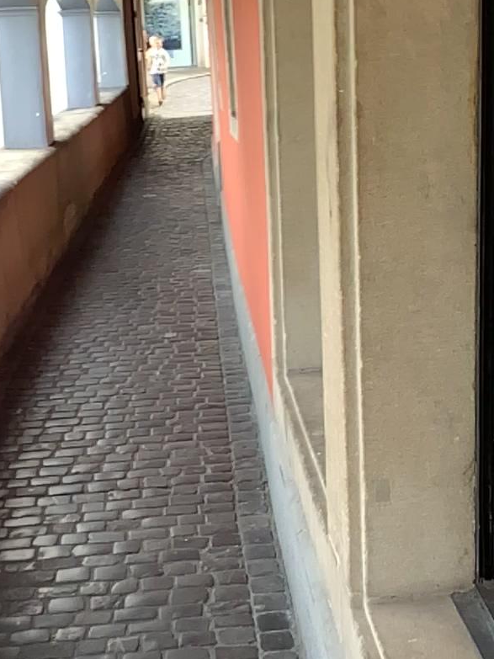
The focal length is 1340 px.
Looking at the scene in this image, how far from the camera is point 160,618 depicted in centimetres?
337

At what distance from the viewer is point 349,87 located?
6.73ft

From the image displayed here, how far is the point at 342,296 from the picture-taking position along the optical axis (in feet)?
6.99

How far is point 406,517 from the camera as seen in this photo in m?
2.19

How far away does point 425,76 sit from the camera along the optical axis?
204 cm

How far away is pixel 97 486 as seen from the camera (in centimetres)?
431

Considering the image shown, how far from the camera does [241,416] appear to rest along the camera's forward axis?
195 inches

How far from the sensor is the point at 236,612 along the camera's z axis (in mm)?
3391

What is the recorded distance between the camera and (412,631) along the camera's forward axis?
210 centimetres
